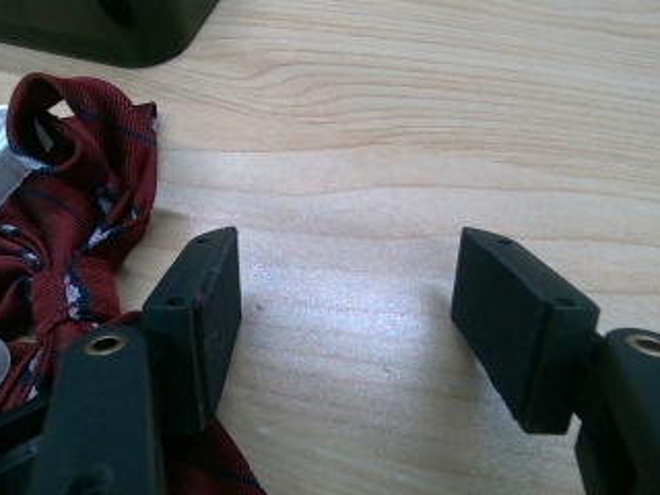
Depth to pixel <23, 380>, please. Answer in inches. 3.3
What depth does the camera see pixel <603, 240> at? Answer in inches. 4.8
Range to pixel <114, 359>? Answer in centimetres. 5.9
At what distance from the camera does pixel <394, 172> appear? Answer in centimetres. 13.1
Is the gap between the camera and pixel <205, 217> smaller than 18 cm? yes
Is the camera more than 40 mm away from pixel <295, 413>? yes
